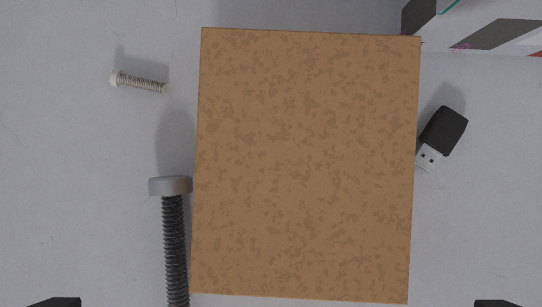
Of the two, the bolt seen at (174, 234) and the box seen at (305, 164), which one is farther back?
bolt
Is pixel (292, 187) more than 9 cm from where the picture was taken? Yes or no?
Yes.
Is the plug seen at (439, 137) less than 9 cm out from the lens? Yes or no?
No.
